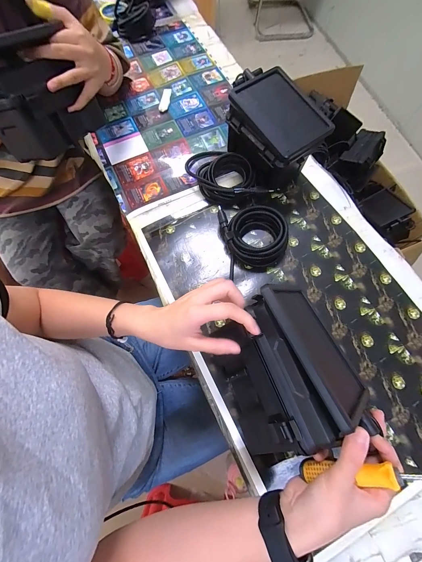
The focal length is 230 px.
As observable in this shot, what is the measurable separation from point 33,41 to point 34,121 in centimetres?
10.4

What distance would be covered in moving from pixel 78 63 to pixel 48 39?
40 millimetres

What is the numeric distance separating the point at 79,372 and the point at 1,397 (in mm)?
68

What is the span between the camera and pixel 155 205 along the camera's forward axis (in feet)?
1.666

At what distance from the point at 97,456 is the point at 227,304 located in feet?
0.667

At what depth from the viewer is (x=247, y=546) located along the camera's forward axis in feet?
0.793

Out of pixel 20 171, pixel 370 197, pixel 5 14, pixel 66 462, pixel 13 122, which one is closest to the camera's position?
pixel 66 462

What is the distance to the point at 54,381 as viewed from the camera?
217 millimetres

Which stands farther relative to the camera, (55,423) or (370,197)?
(370,197)

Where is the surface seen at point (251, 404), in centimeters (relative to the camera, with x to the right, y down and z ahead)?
(5.3, 16.1, 30.6)

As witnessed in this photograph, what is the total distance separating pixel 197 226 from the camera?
48.8cm

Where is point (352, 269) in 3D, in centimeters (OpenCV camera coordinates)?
(26.8, -2.2, 44.3)

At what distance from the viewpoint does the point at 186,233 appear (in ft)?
1.588

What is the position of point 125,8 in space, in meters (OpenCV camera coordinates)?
(-0.244, -0.775, 0.666)

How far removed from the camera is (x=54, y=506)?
0.181 m

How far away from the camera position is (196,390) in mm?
560

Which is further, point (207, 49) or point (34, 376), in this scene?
point (207, 49)

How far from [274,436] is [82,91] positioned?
0.578 metres

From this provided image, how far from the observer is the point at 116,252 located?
71.5 centimetres

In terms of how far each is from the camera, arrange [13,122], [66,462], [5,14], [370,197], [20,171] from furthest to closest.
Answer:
1. [370,197]
2. [20,171]
3. [5,14]
4. [13,122]
5. [66,462]

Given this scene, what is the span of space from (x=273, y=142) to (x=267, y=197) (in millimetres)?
121

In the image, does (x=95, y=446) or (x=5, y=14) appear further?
(x=5, y=14)

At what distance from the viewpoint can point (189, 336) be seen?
0.920 ft
